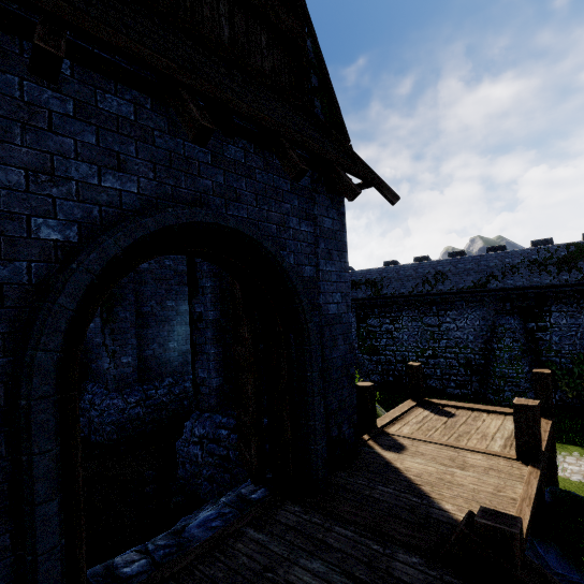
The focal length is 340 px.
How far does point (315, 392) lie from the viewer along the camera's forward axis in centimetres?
501

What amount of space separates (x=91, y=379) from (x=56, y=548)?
11732 millimetres

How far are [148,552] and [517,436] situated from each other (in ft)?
18.9

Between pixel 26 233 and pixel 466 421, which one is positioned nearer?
pixel 26 233

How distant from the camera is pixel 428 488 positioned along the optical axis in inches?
195

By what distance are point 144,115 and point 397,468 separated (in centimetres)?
612

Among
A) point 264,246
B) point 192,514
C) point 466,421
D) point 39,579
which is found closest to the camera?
point 39,579

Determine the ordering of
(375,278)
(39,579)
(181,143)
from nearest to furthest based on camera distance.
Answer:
(39,579) < (181,143) < (375,278)

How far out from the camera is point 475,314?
25.4 meters

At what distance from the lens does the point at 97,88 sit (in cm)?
326

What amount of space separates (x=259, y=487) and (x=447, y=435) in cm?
438

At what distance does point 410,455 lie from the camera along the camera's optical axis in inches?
240

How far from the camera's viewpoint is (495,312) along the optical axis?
80.5 ft

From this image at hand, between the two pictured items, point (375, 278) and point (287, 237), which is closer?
point (287, 237)

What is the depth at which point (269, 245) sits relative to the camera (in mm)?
4504

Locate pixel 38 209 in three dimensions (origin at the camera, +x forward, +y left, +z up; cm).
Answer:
(281, 207, 66)

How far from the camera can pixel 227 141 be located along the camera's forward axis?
4435 mm

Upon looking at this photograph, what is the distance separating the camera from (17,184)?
2.73m

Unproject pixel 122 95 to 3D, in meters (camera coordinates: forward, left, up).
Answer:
(3.44, 1.66, 1.93)

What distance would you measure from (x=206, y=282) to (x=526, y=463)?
6834 millimetres

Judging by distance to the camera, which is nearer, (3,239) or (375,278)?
(3,239)

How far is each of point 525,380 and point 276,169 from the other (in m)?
24.1

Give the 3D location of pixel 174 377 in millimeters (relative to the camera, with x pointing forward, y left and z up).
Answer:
(12684, 4384, -3195)
